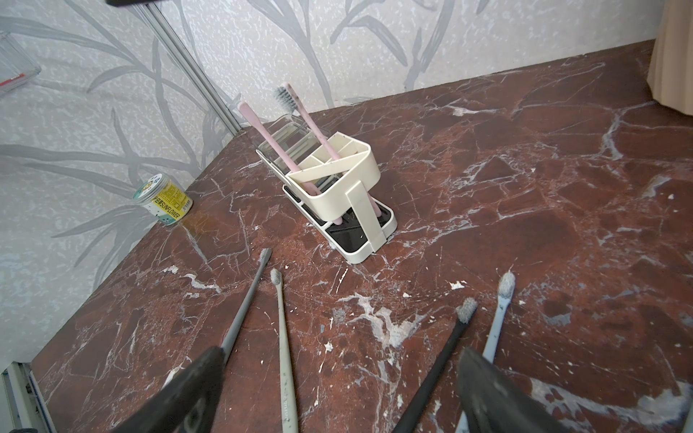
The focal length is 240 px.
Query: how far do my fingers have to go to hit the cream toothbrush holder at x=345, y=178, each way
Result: Right by 0.005 m; up by 0.016 m; forward by 0.161 m
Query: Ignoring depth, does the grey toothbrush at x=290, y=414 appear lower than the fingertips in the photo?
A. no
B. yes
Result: B.
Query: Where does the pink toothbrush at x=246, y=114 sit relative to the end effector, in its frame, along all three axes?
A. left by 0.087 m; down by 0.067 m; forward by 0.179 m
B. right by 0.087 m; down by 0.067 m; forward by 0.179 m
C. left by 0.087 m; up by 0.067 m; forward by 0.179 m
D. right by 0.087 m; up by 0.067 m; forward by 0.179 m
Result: C.
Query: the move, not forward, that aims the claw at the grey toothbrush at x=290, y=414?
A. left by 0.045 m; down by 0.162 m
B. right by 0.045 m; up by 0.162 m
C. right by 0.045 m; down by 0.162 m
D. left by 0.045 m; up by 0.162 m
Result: A.
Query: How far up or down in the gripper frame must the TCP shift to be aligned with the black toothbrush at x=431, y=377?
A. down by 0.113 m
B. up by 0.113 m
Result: A.
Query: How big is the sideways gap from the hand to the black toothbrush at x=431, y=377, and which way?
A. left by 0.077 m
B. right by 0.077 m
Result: B.
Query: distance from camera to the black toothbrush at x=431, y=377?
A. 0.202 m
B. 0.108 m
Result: A.
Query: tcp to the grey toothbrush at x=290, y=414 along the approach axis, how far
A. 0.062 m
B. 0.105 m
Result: A.
